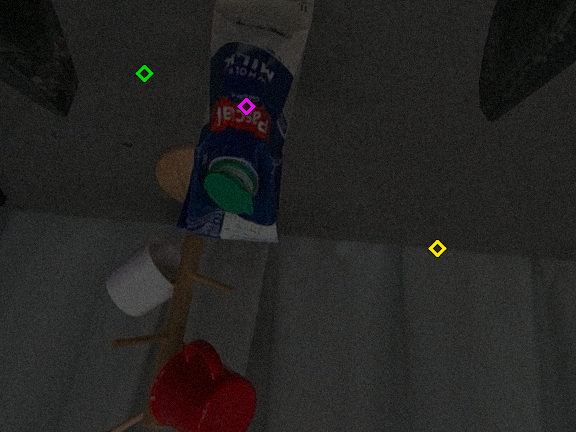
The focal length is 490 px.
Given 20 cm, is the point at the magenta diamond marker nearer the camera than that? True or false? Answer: false
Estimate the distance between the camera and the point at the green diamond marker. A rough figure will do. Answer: approximately 48 cm
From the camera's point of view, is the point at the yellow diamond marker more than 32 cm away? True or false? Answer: true
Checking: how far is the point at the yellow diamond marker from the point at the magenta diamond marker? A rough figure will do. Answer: approximately 52 cm
